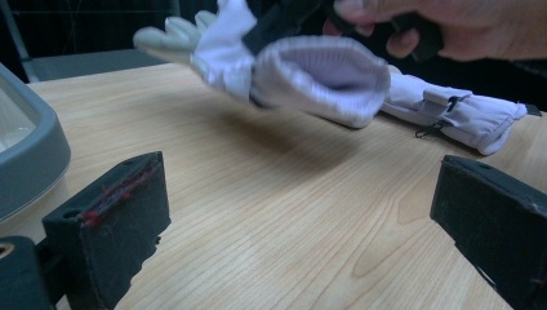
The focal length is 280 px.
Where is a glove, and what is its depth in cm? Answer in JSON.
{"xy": [474, 118], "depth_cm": 27.6}
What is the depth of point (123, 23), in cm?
159.9
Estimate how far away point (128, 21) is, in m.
1.604
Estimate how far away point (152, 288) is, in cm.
13.9
